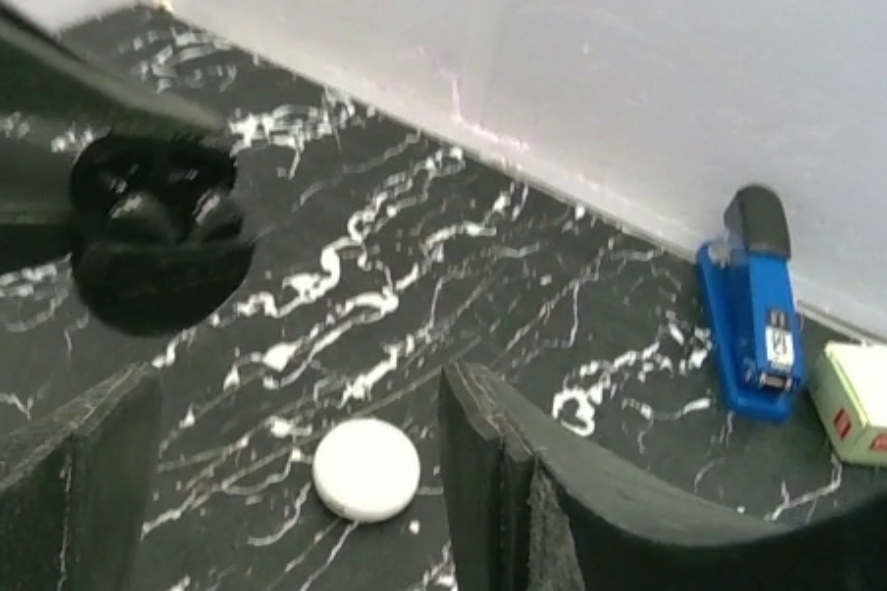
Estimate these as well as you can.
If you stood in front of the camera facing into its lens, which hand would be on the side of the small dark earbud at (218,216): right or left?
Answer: right
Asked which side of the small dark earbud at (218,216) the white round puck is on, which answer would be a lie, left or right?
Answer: left
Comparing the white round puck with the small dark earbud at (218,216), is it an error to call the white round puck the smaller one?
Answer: yes
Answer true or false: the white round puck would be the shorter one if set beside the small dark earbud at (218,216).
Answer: false
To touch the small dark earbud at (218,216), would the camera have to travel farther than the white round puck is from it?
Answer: no
